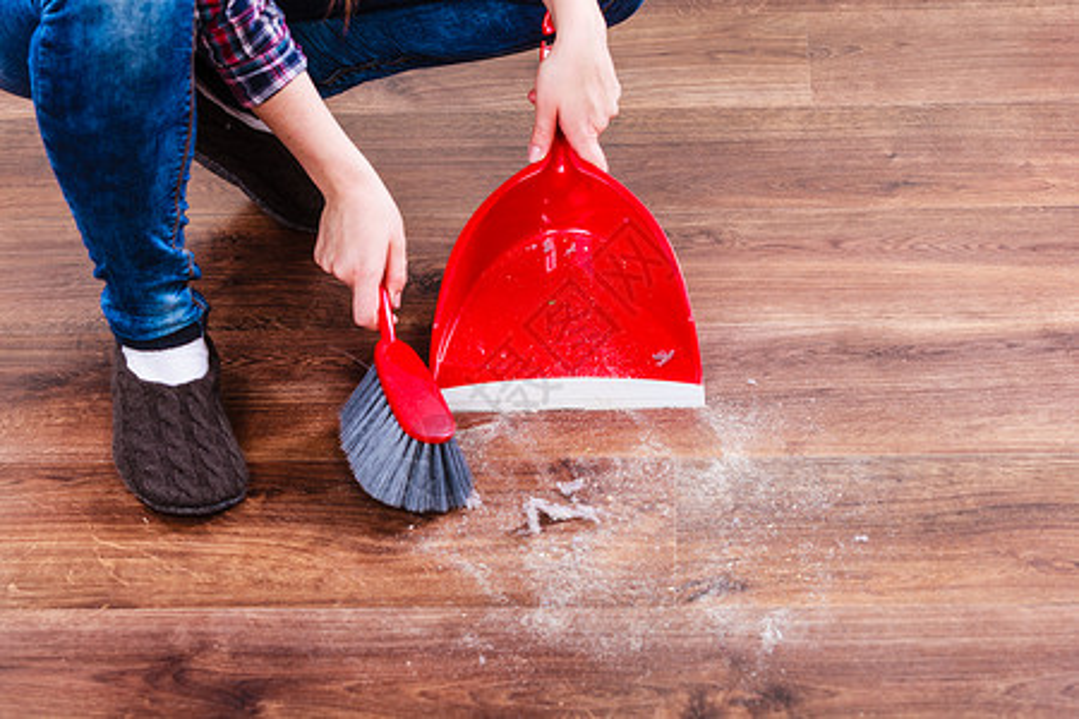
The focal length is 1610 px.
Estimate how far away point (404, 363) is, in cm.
124.0
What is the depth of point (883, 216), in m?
1.49
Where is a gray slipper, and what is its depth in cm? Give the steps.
Pixel: (176, 442)
Edges: (118, 346), (219, 511)
Apparent span = √((219 − 118)² + (511 − 346)²) = 193 px
Physical span ≈ 15.8 cm
Depth = focal length × physical span / apparent span = 1610 × 15.8 / 193 = 131.8 cm
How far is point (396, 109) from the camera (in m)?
1.62
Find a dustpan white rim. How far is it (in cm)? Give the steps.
Pixel: (574, 394)
Edges: (444, 396), (703, 391)
Apparent span = √((703 − 444)² + (396 − 391)²) = 259 px
Physical span ≈ 21.9 cm
Depth = focal length × physical span / apparent span = 1610 × 21.9 / 259 = 136.1 cm
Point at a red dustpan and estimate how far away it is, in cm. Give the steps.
Pixel: (564, 300)
Edges: (456, 243), (701, 372)
Apparent span = √((701 − 456)² + (372 − 243)²) = 277 px
Physical span ≈ 23.3 cm
Depth = focal length × physical span / apparent span = 1610 × 23.3 / 277 = 135.4 cm
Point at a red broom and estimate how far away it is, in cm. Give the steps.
Pixel: (404, 432)
Edges: (382, 288), (425, 511)
Apparent span = √((425 − 382)² + (511 − 288)²) = 227 px
Physical span ≈ 17.8 cm
Depth = focal length × physical span / apparent span = 1610 × 17.8 / 227 = 126.2 cm
